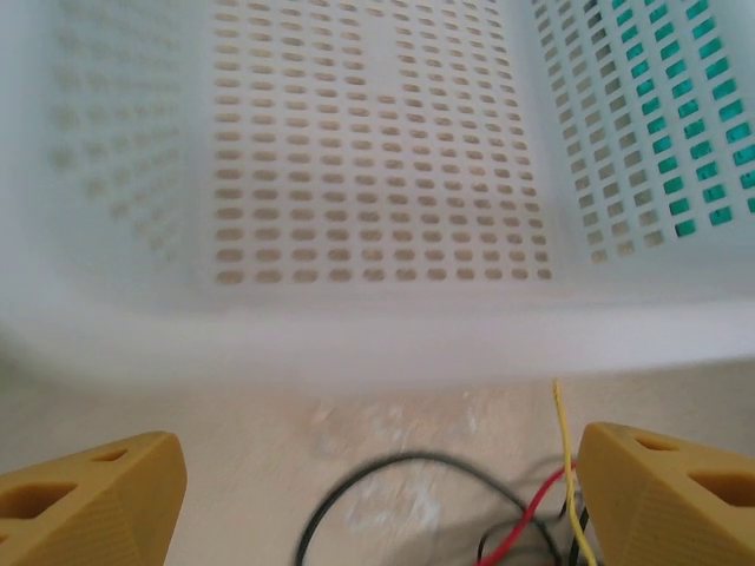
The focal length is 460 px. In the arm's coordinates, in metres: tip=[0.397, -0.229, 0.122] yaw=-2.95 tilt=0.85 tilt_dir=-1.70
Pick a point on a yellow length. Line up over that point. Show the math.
Yellow length: at (583, 543)
Going straight down, the gripper lands at: (290, 444)
Gap right in the image ≈ 0.129 m
Gap up in the image ≈ -0.041 m
Image right, in the arm's axes = (cos(yaw), sin(yaw)) = (cos(-2.95), sin(-2.95)) = (-0.982, -0.190)
Image up, in the arm's axes = (-sin(yaw), cos(yaw)) = (0.190, -0.982)
Move = gap right × image right + gap up × image up = 0.129 × (-0.982, -0.190) + (-0.041) × (0.190, -0.982) = (-0.134, 0.016) m
New position = tip + move = (0.397, -0.229) + (-0.134, 0.016) = (0.263, -0.213) m
Length of the move = √((-0.134)² + 0.016²) = 0.135 m
Lined up already (within 0.02 m)? 0.135 ≥ 0.02, so no
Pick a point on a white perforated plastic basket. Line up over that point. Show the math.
White perforated plastic basket: at (321, 193)
Going straight down, the gripper lands at: (290, 444)
Gap right in the image ≈ 0.006 m
Gap up in the image ≈ 0.111 m
Image right, in the arm's axes = (cos(yaw), sin(yaw)) = (cos(-2.95), sin(-2.95)) = (-0.982, -0.190)
Image up, in the arm's axes = (-sin(yaw), cos(yaw)) = (0.190, -0.982)
Move = gap right × image right + gap up × image up = 0.006 × (-0.982, -0.190) + 0.111 × (0.190, -0.982) = (0.015, -0.110) m
New position = tip + move = (0.397, -0.229) + (0.015, -0.110) = (0.412, -0.339) m
Length of the move = √(0.015² + (-0.110)²) = 0.111 m
Lined up already (within 0.02 m)? 0.111 ≥ 0.02, so no
